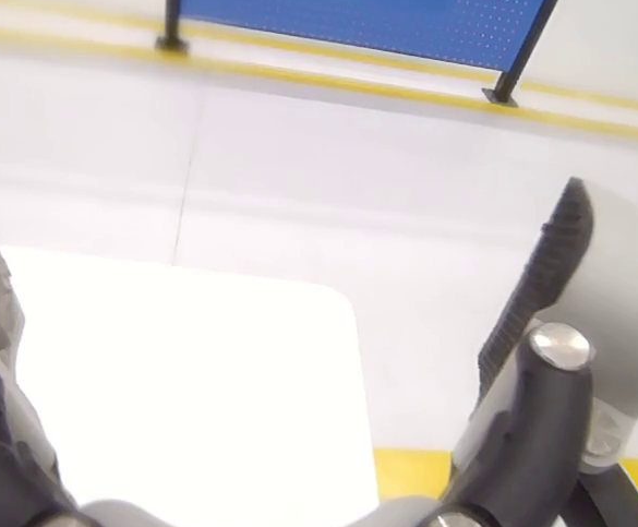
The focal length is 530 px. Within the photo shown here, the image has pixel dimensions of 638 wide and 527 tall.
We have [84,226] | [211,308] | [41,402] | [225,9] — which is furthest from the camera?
[225,9]

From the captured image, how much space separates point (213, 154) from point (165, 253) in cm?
44.4

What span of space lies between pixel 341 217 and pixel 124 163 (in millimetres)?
664

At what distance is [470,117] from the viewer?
6.813 ft

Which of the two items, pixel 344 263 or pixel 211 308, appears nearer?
pixel 211 308

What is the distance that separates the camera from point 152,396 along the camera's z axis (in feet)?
1.300

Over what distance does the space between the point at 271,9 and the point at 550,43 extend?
1.226 meters

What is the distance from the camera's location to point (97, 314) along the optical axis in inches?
16.93

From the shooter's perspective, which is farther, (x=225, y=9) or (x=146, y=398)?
(x=225, y=9)

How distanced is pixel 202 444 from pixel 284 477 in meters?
0.062

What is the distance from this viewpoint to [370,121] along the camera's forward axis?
6.255 ft

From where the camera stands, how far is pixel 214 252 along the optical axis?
1351 mm

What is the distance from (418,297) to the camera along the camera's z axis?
1405 millimetres

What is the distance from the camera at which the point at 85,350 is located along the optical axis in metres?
0.407

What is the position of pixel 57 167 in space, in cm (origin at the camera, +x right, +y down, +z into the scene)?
(-75.1, -27.0, 143.8)

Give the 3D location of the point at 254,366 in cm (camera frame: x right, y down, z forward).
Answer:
(-5.2, 8.3, 43.3)

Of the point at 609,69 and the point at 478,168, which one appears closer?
the point at 478,168

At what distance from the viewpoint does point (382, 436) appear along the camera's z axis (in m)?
1.126

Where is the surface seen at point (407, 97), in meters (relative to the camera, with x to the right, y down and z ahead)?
(0.355, -0.657, 2.066)

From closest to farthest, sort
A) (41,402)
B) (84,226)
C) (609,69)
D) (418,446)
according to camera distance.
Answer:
1. (41,402)
2. (418,446)
3. (84,226)
4. (609,69)

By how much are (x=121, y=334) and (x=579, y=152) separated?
212.6 cm

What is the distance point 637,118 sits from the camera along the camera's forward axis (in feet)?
8.083

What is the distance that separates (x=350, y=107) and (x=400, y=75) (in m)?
0.408
